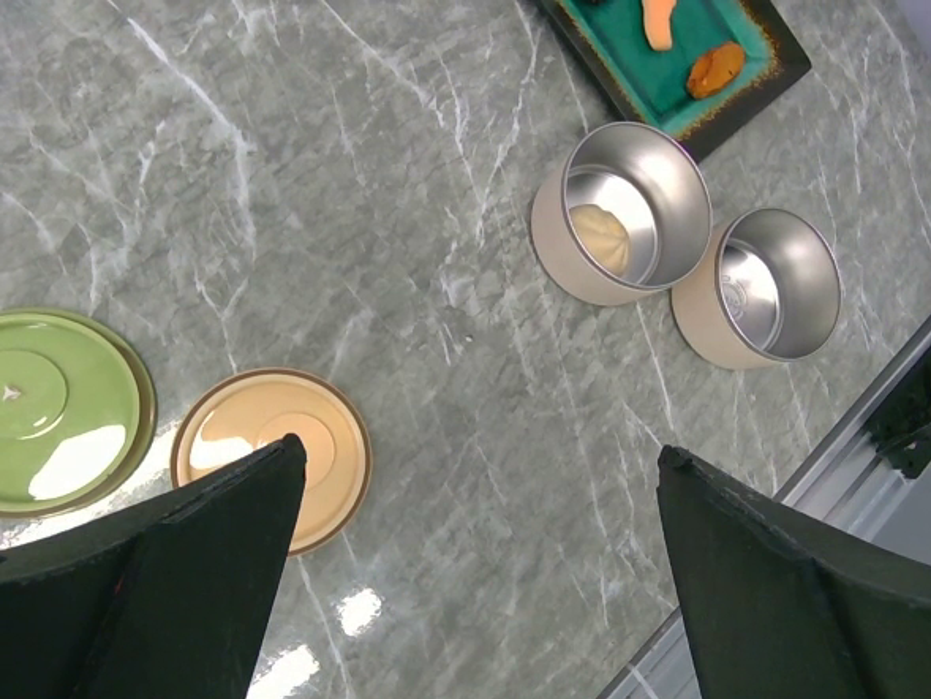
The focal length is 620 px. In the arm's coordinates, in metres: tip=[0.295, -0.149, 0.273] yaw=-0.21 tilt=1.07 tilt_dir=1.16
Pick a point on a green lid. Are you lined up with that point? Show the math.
Green lid: pixel (68, 386)
Where the gripper would land, going straight down: (359, 468)
Offset right in the image ≈ -0.158 m
Offset up in the image ≈ 0.041 m
Image right, in the arm's axes = (cos(yaw), sin(yaw)) = (cos(-0.21), sin(-0.21)) = (0.978, -0.208)
Image up, in the arm's axes = (-sin(yaw), cos(yaw)) = (0.208, 0.978)
Move = offset right · image right + offset up · image up = -0.158 · (0.978, -0.208) + 0.041 · (0.208, 0.978) = (-0.146, 0.073) m
Goal = tip + move = (0.295, -0.149) + (-0.146, 0.073) = (0.149, -0.076) m
Distance to move = √((-0.146)² + 0.073²) = 0.163 m
Lined up (within 0.02 m)? 0.163 ≥ 0.02, so no
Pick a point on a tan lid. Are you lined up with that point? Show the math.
Tan lid: pixel (261, 404)
Where the gripper would land, going straight down: (359, 468)
Offset right in the image ≈ -0.059 m
Offset up in the image ≈ 0.038 m
Image right, in the arm's axes = (cos(yaw), sin(yaw)) = (cos(-0.21), sin(-0.21)) = (0.978, -0.208)
Image up, in the arm's axes = (-sin(yaw), cos(yaw)) = (0.208, 0.978)
Move = offset right · image right + offset up · image up = -0.059 · (0.978, -0.208) + 0.038 · (0.208, 0.978) = (-0.050, 0.049) m
Goal = tip + move = (0.295, -0.149) + (-0.050, 0.049) = (0.245, -0.100) m
Distance to move = √((-0.050)² + 0.049²) = 0.070 m
Lined up (within 0.02 m)? 0.070 ≥ 0.02, so no
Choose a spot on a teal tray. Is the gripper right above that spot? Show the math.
Teal tray: pixel (644, 79)
Where the gripper would land, going straight down: (359, 468)
Offset right in the image ≈ 0.206 m
Offset up in the image ≈ 0.310 m
Image right, in the arm's axes = (cos(yaw), sin(yaw)) = (cos(-0.21), sin(-0.21)) = (0.978, -0.208)
Image up, in the arm's axes = (-sin(yaw), cos(yaw)) = (0.208, 0.978)
Move = offset right · image right + offset up · image up = 0.206 · (0.978, -0.208) + 0.310 · (0.208, 0.978) = (0.266, 0.260) m
Goal = tip + move = (0.295, -0.149) + (0.266, 0.260) = (0.561, 0.111) m
Distance to move = √(0.266² + 0.260²) = 0.372 m
Lined up (within 0.02 m)? 0.372 ≥ 0.02, so no
